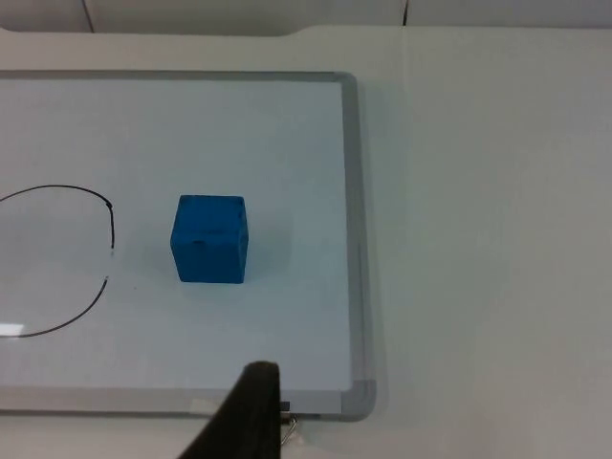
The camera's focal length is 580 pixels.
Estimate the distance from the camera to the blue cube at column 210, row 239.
42.0 cm
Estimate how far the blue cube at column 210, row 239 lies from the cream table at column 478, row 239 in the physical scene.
22.5 cm
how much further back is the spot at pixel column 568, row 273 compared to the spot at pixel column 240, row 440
38.0 cm
